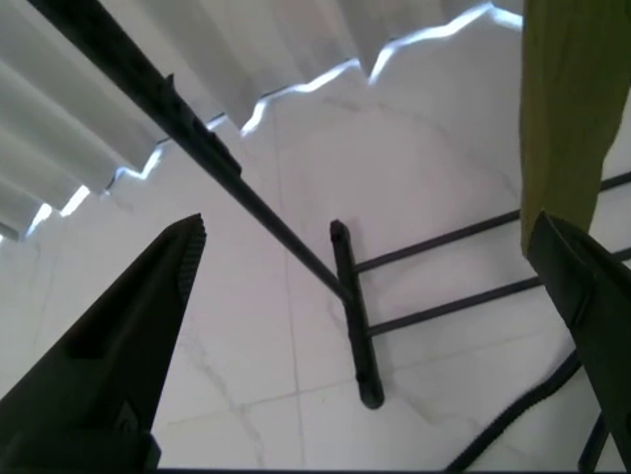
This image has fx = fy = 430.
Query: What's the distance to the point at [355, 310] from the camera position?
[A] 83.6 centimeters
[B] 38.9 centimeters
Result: A
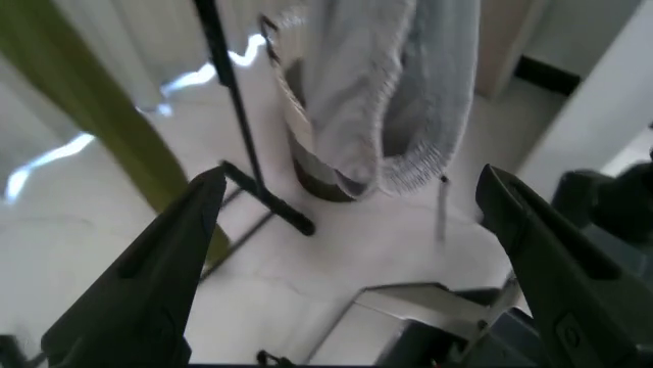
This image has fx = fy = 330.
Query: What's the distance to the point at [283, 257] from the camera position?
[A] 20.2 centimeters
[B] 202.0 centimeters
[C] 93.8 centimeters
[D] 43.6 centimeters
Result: C
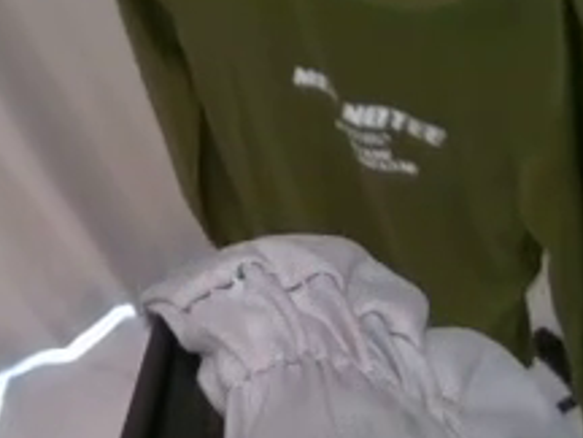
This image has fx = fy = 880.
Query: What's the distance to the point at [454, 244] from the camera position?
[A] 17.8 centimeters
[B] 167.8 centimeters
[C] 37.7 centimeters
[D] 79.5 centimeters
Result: D
